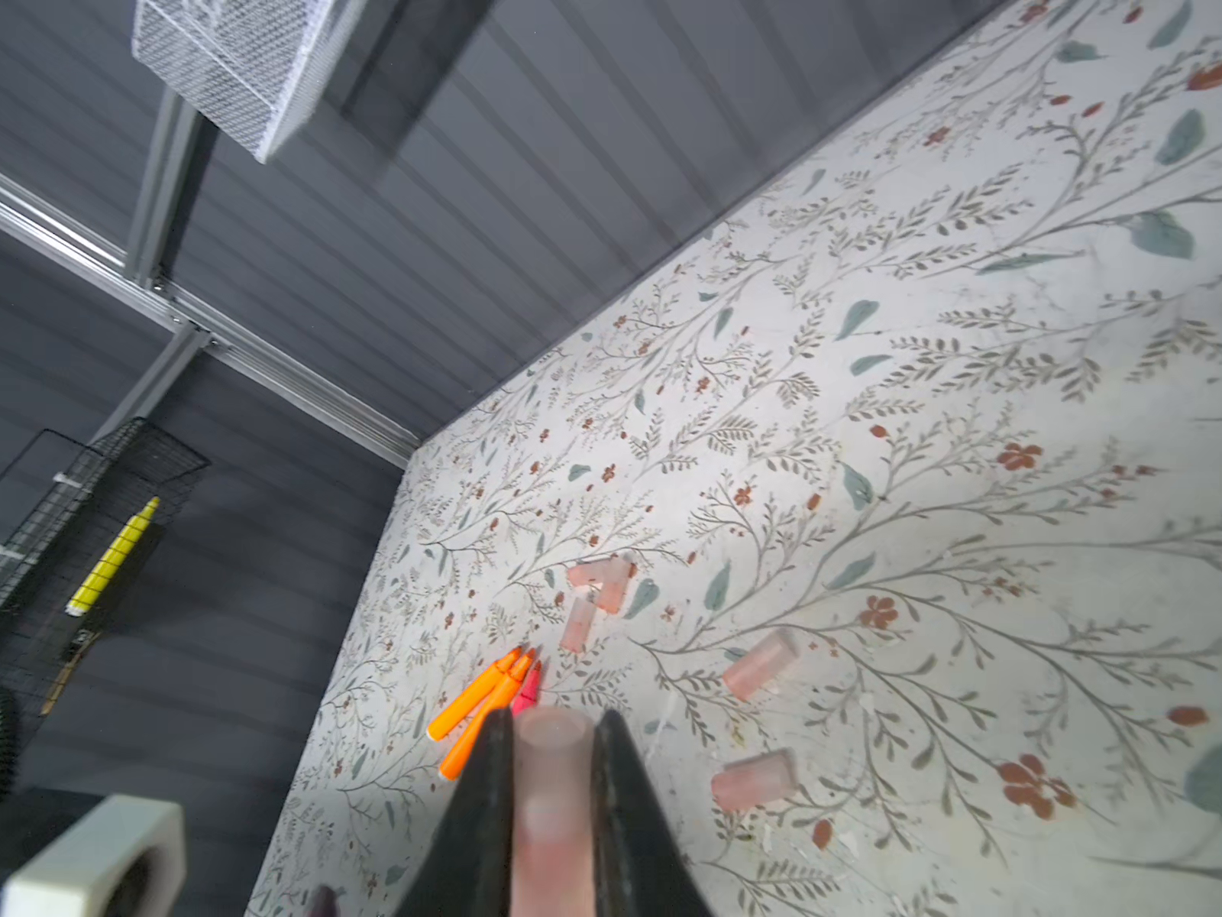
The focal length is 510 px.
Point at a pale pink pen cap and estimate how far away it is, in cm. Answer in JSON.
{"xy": [754, 670], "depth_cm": 26.5}
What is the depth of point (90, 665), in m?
0.590
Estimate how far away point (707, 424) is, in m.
0.394
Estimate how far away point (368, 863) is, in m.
0.446
